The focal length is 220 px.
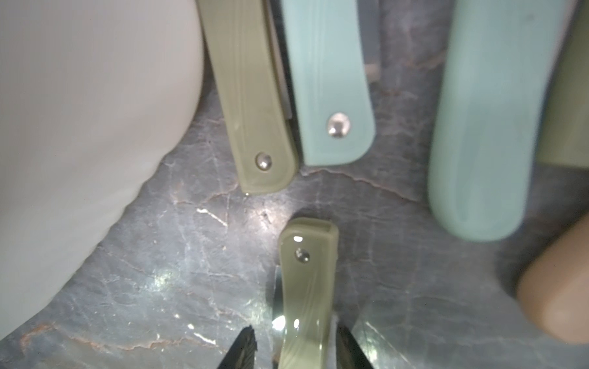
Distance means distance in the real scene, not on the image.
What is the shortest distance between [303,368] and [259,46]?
0.383ft

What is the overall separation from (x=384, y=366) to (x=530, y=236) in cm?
7.3

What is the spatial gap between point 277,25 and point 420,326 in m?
0.112

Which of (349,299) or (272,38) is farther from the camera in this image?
(349,299)

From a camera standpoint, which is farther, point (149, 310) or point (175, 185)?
point (149, 310)

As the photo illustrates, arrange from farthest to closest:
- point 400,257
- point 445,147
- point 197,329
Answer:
point 197,329
point 400,257
point 445,147

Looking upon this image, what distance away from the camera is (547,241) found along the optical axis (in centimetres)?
6.5

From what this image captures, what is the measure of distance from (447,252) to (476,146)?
35 millimetres

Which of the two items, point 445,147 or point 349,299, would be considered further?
point 349,299

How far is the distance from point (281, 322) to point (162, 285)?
0.226ft

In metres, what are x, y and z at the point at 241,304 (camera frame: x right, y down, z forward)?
(-0.026, 0.054, 0.106)

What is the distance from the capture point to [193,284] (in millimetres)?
111

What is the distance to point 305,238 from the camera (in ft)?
0.253

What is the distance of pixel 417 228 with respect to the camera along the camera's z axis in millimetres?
74

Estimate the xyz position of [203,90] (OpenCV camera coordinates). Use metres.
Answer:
(-0.033, -0.031, 0.079)

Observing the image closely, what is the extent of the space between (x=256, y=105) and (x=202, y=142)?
0.097 feet

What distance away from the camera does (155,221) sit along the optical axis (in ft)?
0.342

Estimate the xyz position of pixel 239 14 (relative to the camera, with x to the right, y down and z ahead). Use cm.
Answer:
(-1.6, -4.4, 6.2)

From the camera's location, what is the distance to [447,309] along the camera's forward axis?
80 mm

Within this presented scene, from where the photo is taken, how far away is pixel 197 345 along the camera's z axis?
125 millimetres

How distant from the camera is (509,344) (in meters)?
0.077

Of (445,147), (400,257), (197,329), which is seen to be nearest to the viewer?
(445,147)

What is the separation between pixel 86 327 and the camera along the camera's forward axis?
153mm
